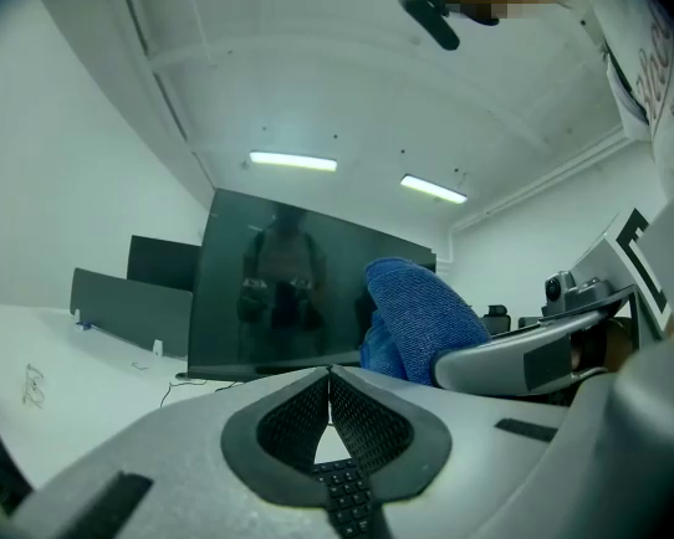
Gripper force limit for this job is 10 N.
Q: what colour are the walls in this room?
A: white
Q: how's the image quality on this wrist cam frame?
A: Strong fisheye distortion and a bit soft, with a greenish tint.
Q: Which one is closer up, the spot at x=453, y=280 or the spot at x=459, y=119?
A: The spot at x=459, y=119
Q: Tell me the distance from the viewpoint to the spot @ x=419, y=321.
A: About 12.1 cm
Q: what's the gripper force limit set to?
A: 10 N
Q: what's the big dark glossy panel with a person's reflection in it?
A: a monitor or TV screen
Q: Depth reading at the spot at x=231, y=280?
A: About 31.0 cm
